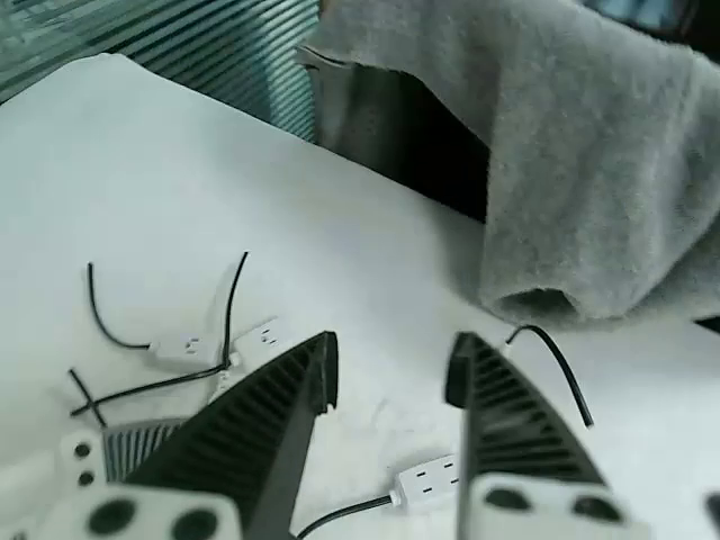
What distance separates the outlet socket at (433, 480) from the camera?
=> The estimated depth of the outlet socket at (433, 480) from the camera is 15.6 in.
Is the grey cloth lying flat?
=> No, it's draped and folded.
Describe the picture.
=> A gripper's two dark ridged fingers reach over a white surface with several small white blocks with slots, short black cables and a draped grey cloth.
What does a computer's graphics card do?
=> It processes and produces the images shown on the screen.
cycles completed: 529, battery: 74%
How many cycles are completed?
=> 529 cycles
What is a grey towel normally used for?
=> It is normally used for drying or wiping things.
